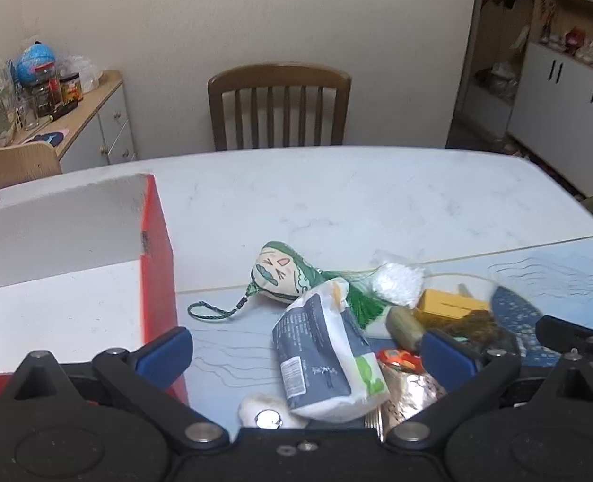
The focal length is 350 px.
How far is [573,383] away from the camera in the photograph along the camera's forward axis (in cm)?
6.9

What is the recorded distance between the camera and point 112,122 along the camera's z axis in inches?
35.10

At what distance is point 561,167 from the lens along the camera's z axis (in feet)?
6.018

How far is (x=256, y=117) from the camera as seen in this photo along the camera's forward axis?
110.0cm

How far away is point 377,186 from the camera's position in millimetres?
519

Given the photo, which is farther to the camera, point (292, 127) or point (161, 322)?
point (292, 127)

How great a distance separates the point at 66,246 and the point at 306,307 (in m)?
0.281

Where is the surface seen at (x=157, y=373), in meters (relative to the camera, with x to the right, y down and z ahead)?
(-0.047, 0.044, 0.106)

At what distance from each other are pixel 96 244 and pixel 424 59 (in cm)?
126.7

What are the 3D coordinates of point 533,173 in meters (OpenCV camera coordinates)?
(0.489, -0.143, 0.603)

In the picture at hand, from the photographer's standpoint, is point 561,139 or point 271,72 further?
point 561,139

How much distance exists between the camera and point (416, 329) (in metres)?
0.295

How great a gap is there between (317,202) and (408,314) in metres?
0.221

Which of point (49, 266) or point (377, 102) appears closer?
point (49, 266)

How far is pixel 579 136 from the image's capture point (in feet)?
5.301

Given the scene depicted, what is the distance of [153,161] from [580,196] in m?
2.393

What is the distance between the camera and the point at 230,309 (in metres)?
0.340
